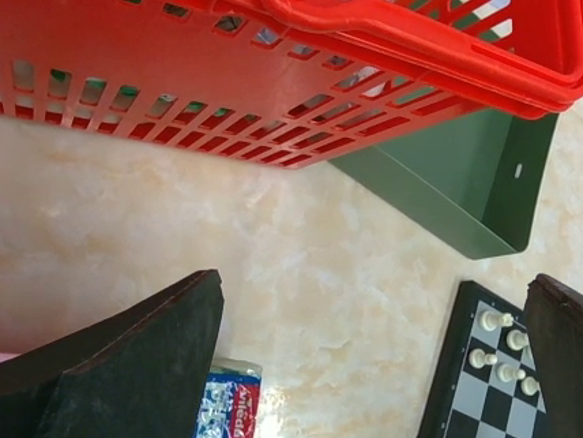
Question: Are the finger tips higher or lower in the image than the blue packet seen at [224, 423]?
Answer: Higher

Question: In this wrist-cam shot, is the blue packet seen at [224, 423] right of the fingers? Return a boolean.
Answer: False

